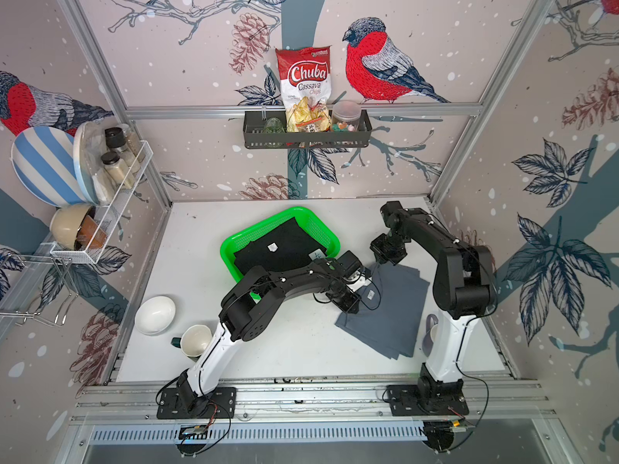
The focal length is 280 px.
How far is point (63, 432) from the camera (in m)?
0.707
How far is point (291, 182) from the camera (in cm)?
123.3
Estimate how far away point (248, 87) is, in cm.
92.2
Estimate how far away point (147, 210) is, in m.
1.147
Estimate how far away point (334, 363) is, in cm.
81.4
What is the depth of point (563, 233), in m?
0.703
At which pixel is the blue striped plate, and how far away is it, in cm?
(43, 158), 65.6 cm
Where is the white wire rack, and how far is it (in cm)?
(131, 174), 82.4 cm
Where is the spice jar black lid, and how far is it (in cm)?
(115, 136), 79.9 cm
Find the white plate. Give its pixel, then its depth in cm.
(89, 139), 68.4 cm
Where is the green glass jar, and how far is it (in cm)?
(274, 124), 91.3 cm
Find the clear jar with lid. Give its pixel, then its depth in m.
(347, 114), 0.829 m
